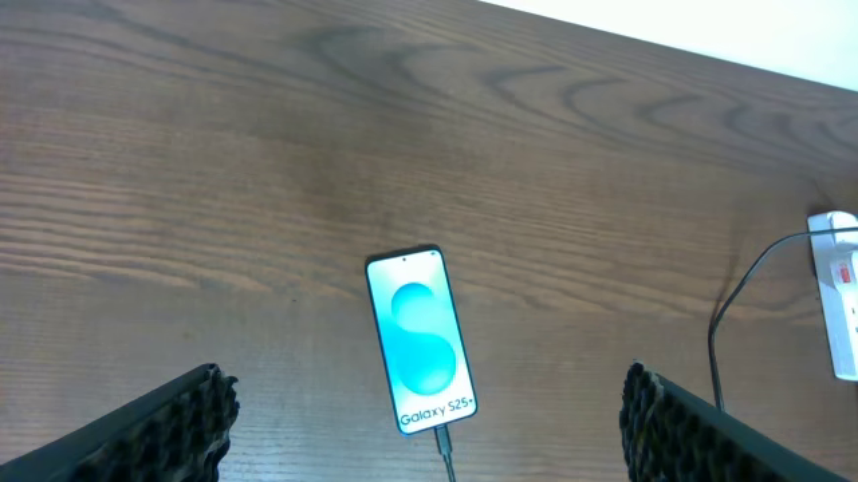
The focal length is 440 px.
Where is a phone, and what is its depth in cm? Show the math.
Position in the image: (433, 395)
Edge pixels: (402, 249), (439, 423)
Size in pixels = √((439 − 402)² + (423 − 249)²) = 178 px
Real size ≈ 16.1 cm
Depth = focal length × real size ÷ size in pixels = 440 × 16.1 ÷ 178 = 39.8 cm
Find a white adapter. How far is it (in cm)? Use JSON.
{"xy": [835, 247], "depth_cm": 52.7}
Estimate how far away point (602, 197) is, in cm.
48.9
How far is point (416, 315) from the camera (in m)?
0.40
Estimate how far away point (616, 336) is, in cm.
45.7
